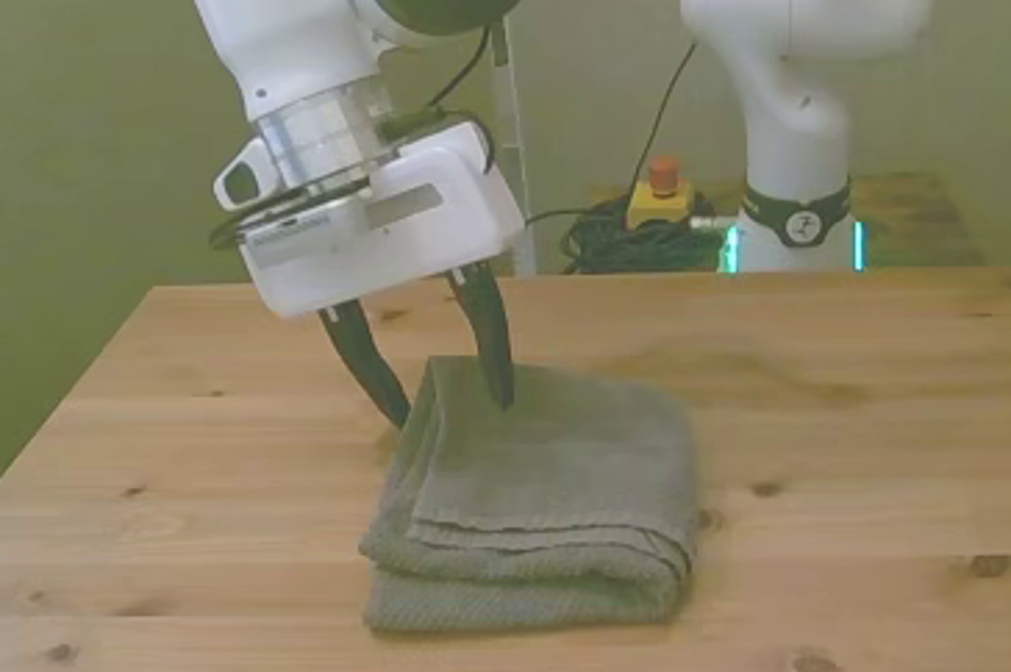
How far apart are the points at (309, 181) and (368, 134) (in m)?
0.045
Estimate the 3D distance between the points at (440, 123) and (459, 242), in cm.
7.2
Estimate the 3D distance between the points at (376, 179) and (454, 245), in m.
0.063
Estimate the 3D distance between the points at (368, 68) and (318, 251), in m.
0.124
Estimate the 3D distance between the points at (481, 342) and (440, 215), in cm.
8.8
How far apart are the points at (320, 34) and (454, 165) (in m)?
0.109
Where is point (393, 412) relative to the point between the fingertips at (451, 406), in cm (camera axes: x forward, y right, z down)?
0.8, -4.1, 0.4
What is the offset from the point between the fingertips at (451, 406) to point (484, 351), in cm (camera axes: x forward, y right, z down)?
-4.4, 2.9, -3.8
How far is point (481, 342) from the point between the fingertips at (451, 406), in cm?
6.9
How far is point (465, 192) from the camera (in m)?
0.652
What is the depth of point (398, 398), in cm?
76.4
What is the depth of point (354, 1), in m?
0.665
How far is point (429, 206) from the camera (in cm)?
66.7
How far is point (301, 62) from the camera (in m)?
0.642
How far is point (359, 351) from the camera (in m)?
0.743
